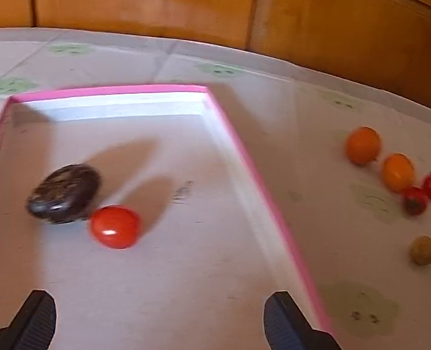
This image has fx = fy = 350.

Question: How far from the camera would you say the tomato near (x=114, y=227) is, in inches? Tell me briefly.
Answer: It's roughly 7.8 inches from the lens.

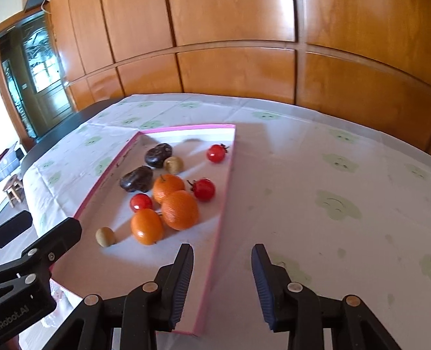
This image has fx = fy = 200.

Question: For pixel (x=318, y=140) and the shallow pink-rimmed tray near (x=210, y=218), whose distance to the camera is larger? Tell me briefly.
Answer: I think pixel (x=318, y=140).

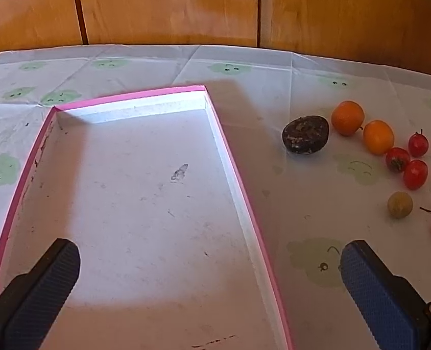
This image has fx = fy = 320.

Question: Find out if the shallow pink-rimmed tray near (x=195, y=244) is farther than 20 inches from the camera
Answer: No

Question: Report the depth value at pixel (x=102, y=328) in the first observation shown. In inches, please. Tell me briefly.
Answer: Close to 6.6 inches.

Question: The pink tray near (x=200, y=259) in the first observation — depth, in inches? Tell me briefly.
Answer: I'd say 8.5 inches.

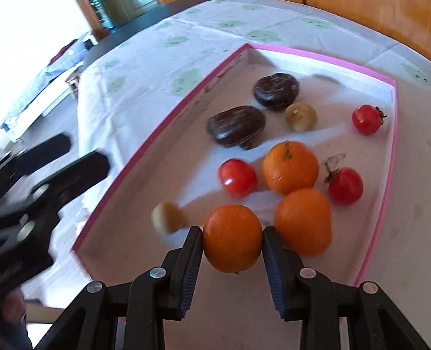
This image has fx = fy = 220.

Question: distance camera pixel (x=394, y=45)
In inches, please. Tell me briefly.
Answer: 8.7 inches.

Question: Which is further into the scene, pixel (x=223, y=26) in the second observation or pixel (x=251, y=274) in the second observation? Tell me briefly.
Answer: Pixel (x=223, y=26) in the second observation sits farther back.

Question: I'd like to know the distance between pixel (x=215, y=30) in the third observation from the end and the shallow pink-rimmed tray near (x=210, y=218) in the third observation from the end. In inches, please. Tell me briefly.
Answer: Best guess: 19.8 inches.

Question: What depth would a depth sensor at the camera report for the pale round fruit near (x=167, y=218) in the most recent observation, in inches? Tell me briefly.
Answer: Maybe 5.9 inches.

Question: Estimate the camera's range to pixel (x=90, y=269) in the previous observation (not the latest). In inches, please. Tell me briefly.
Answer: 8.4 inches.

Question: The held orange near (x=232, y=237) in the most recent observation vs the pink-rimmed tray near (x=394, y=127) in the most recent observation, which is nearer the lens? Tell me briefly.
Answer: The held orange.

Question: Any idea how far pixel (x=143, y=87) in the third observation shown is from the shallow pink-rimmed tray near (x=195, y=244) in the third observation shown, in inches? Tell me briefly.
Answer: Straight line: 10.7 inches.

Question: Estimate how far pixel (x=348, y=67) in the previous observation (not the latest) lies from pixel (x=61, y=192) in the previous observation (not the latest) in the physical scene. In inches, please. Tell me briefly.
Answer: roughly 18.4 inches

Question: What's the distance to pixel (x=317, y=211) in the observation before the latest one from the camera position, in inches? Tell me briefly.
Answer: Pixel (x=317, y=211) in the observation before the latest one sits about 10.3 inches away.

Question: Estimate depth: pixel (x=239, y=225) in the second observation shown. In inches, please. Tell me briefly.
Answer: Roughly 8.5 inches from the viewpoint.

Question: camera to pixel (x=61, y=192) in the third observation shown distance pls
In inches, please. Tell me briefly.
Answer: Looks like 10.7 inches.

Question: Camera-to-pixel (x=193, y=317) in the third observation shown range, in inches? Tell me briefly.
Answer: That's 7.5 inches.

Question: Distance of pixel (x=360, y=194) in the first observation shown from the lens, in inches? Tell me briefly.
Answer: Roughly 12.3 inches.

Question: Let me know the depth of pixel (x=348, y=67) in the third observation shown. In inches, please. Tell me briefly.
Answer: Looks like 18.7 inches.

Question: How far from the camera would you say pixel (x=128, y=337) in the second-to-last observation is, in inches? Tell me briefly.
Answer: Pixel (x=128, y=337) in the second-to-last observation sits about 7.0 inches away.

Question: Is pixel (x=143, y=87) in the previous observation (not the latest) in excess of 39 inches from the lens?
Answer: No

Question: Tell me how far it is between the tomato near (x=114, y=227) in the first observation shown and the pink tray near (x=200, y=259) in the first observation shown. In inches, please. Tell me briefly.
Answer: About 2.3 inches apart.

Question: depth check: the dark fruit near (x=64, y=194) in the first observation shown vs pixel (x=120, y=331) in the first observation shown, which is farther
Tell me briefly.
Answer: The dark fruit near (x=64, y=194) in the first observation shown, I'd say.

